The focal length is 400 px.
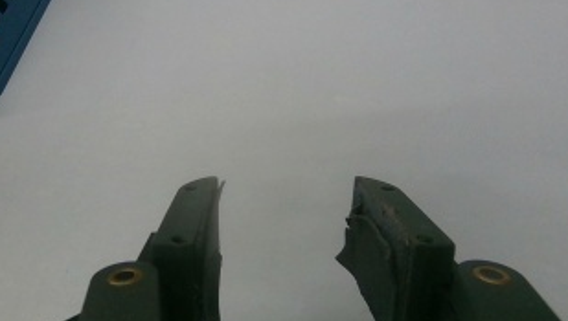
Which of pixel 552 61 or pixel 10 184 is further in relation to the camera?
pixel 10 184

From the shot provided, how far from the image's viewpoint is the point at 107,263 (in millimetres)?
169

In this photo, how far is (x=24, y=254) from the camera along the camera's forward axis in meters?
0.184

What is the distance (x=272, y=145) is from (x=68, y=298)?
0.113 m

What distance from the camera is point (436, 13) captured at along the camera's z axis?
19.9 centimetres

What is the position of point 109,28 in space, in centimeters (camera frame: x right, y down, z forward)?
(-12.3, -9.3, 27.6)

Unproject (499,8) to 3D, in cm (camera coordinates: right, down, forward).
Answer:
(9.5, -6.8, 19.0)

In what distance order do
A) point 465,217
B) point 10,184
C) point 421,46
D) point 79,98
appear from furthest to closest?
point 79,98 → point 10,184 → point 421,46 → point 465,217

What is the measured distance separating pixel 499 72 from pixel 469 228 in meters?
0.071

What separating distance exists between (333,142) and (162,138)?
3.47 inches

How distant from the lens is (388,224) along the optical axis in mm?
84

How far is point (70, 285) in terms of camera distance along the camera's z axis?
167 millimetres

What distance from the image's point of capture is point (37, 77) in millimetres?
267

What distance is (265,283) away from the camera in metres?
0.146

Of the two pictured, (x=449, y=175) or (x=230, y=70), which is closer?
(x=449, y=175)

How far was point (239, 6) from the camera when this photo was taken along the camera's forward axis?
0.808 feet

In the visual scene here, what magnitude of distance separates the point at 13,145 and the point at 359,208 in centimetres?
23.0

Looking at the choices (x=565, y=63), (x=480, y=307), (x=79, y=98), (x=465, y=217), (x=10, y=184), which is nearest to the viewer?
(x=480, y=307)

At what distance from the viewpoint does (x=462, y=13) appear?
0.195 m

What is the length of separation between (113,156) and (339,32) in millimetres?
134

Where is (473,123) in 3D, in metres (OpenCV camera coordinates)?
(0.072, -0.014, 0.162)

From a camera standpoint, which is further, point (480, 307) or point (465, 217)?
point (465, 217)

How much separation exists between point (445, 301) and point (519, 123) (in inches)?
4.30
